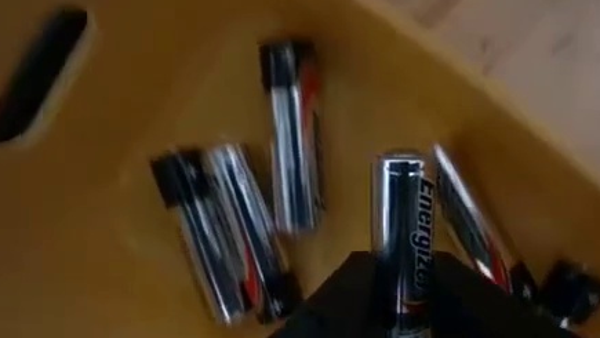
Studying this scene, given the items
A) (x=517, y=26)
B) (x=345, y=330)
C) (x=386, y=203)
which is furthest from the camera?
(x=517, y=26)

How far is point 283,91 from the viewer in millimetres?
113

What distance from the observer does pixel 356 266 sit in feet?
0.304

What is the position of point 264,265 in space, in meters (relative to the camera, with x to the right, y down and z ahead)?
(-0.009, 0.025, 0.118)

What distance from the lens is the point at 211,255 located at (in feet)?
0.397

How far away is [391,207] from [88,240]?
3.05 inches

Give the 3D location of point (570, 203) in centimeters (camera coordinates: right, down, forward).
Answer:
(7.0, 0.9, 10.7)

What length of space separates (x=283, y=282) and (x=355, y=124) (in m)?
0.046

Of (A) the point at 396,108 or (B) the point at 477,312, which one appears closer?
(B) the point at 477,312

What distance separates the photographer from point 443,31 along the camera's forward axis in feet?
0.376

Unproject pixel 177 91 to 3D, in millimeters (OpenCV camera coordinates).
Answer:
(-31, -20, 122)

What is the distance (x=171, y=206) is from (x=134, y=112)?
0.025m

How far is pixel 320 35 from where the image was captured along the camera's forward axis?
0.369 feet

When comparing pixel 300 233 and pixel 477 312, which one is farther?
pixel 300 233

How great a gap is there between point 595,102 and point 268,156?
0.087m

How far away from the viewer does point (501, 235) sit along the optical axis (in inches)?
4.60

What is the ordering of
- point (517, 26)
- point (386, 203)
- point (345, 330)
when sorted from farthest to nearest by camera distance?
1. point (517, 26)
2. point (386, 203)
3. point (345, 330)

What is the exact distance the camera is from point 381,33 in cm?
9.1

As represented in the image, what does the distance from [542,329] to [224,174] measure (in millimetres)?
82

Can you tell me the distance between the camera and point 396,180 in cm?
8.9

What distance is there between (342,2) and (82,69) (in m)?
0.056

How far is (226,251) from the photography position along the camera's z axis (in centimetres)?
12.1

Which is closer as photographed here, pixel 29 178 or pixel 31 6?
pixel 31 6
